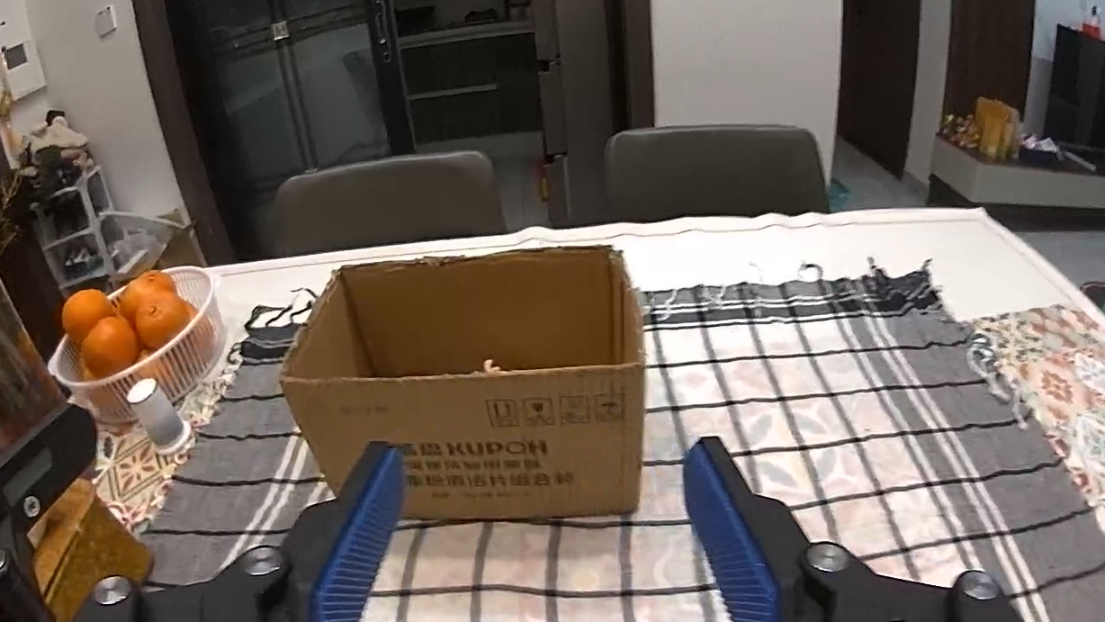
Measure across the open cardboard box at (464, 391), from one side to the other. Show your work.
Physical size ≈ 20.4 cm
Edge pixels: (456, 258), (472, 520)
Size in pixels = √((472 - 456)² + (520 - 258)²) = 262 px
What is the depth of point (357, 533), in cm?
8.6
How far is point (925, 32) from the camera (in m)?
2.119
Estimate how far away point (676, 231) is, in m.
0.758
